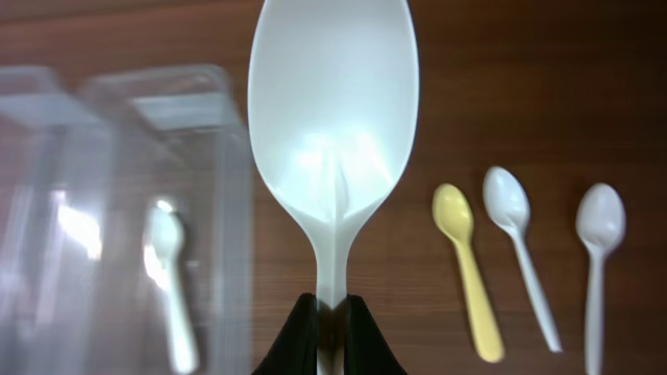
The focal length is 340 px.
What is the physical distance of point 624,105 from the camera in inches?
13.74

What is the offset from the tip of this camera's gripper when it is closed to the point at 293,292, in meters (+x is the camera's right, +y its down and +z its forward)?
(-0.035, 0.067, 0.229)

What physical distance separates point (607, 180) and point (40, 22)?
2.306 ft

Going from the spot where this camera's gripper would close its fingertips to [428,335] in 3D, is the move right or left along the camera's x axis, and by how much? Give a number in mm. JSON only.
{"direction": "right", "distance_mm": 89}

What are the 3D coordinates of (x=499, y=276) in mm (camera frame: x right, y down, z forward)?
(158, 84, 312)

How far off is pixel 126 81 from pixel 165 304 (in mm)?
212

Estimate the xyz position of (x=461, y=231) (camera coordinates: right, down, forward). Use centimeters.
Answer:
(12.2, 4.3, 31.5)

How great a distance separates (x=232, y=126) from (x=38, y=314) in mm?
273

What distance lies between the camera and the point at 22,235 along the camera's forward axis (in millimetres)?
363

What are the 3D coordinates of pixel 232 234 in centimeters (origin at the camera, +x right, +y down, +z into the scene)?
(-9.9, 4.9, 34.4)

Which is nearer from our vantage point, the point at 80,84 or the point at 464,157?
the point at 464,157

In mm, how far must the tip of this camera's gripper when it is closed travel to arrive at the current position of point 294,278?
241

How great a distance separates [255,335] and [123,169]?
9.23 inches

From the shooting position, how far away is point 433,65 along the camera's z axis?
14.99 inches

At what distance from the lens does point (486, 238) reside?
0.323 meters

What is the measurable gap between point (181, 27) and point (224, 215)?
0.255 metres

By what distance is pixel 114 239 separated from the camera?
13.91 inches

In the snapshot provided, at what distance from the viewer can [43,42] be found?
17.24 inches

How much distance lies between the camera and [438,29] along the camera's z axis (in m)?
0.394

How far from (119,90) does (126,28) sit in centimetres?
19.6

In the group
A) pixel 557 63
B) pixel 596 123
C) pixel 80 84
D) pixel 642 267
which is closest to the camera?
pixel 642 267

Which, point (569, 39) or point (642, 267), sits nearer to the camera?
point (642, 267)

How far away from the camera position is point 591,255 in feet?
1.012

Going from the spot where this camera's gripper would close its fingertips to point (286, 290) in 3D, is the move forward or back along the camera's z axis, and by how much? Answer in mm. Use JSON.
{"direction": "forward", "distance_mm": 230}

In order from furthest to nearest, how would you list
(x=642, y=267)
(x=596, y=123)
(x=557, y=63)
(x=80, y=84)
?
(x=80, y=84) → (x=557, y=63) → (x=596, y=123) → (x=642, y=267)

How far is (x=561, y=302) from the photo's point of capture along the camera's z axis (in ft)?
0.990

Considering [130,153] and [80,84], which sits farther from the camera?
[80,84]
